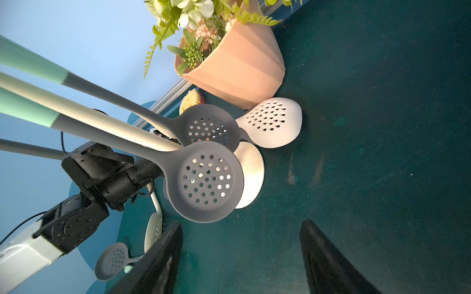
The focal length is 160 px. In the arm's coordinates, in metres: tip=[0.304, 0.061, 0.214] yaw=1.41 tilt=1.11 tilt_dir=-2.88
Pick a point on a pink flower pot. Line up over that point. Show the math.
Pink flower pot: at (241, 74)
Where the gripper would land: (331, 233)
Offset right in the picture ≈ -0.064 m
Offset up in the picture ≈ 0.235 m
Picture right, in the arm's axes = (cos(yaw), sin(yaw)) = (cos(1.41), sin(1.41)) = (0.160, 0.987)
Picture up, in the arm's axes = (-sin(yaw), cos(yaw)) = (-0.987, 0.160)
Move = offset right × picture right + offset up × picture up = -0.064 × (0.160, 0.987) + 0.235 × (-0.987, 0.160) = (-0.242, -0.026) m
New position = tip + move = (0.304, 0.061) + (-0.242, -0.026) = (0.062, 0.035) m
Distance to move = √((-0.242)² + (-0.026)²) = 0.243 m
Already lined up (within 0.02 m)? 0.243 ≥ 0.02, so no
